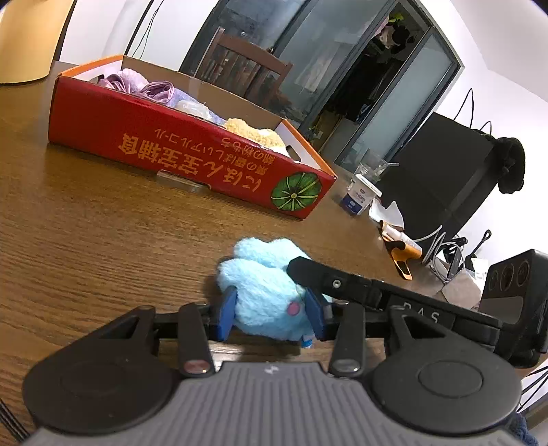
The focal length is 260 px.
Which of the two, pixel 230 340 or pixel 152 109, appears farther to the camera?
pixel 152 109

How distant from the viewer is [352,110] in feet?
9.494

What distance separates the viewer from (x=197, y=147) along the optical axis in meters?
0.225

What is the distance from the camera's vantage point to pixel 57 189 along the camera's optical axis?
14.7 centimetres

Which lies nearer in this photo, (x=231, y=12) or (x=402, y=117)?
(x=231, y=12)

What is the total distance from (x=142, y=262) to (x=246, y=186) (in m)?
0.146

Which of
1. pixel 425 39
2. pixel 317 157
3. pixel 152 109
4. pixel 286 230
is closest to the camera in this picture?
pixel 152 109

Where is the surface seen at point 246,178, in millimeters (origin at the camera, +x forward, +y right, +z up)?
(263, -27, 53)

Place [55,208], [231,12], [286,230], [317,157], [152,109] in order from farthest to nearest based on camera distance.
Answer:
[231,12], [317,157], [286,230], [152,109], [55,208]

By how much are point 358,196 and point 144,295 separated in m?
0.422

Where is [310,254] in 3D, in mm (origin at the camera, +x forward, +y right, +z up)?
(278, 41, -27)

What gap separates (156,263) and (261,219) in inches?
5.42

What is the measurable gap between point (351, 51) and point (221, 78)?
134.1cm

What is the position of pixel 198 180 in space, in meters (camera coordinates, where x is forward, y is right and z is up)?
(0.252, -0.076, 0.050)

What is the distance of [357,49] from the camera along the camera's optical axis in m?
1.684

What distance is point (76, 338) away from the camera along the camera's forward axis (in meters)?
0.094

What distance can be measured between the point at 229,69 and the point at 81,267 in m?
1.228

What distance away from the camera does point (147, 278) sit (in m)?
0.149

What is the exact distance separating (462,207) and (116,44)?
6.580ft

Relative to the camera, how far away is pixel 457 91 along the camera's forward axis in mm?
2008

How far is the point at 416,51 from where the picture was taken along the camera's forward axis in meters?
1.727

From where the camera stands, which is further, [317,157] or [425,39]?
[425,39]

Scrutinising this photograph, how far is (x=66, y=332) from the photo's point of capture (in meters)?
0.092
